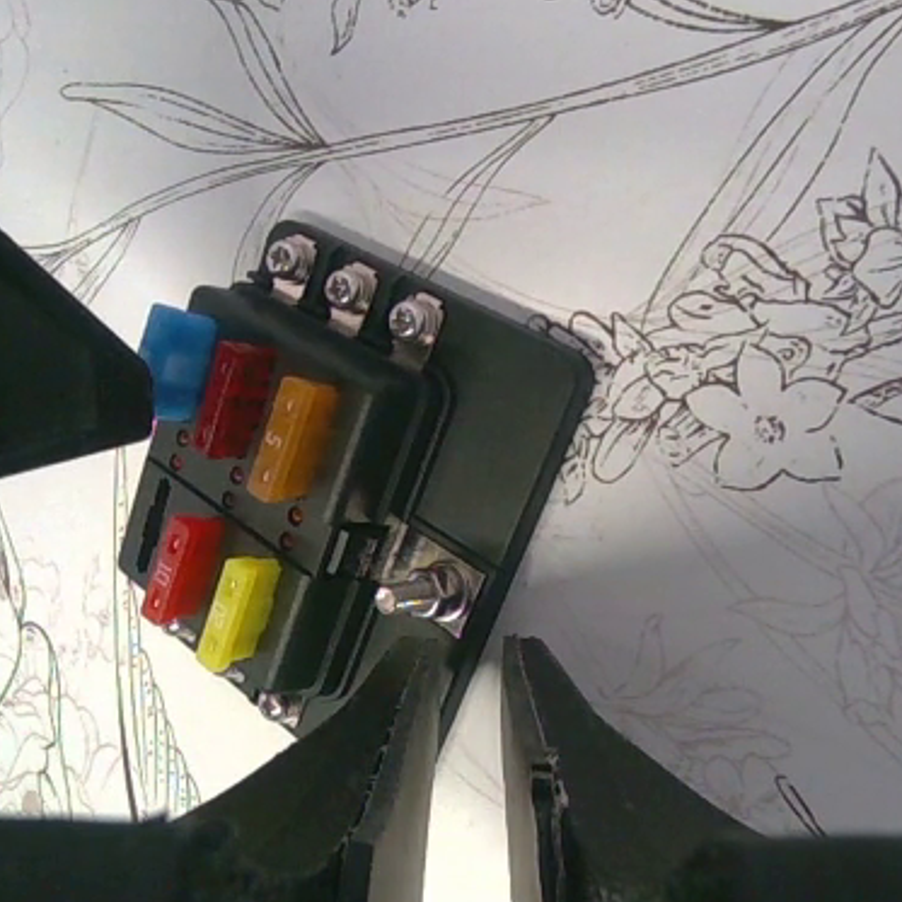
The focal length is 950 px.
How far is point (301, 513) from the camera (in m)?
0.15
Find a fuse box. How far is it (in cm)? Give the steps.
Pixel: (366, 426)
Edge pixels: (232, 682), (405, 272)
Size in the image = sqrt((405 - 232)**2 + (682 - 272)**2) = 445 px
Real size ~ 7.4 cm
Distance from the camera = focal length * real size / size in the image = 950 * 7.4 / 445 = 15.8 cm
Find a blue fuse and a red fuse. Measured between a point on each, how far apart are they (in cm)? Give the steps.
Blue fuse: pixel (177, 342), depth ~ 15.3 cm
Red fuse: pixel (189, 547), depth ~ 15.6 cm
Offset in the image plane ~ 3.3 cm
Depth offset = 15.6 - 15.3 = 0.3 cm
Straight-line distance = sqrt(offset in the image plane**2 + depth offset**2) = sqrt(3.3**2 + 0.3**2) = 3.3 cm
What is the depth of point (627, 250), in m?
0.14
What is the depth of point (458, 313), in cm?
15.1
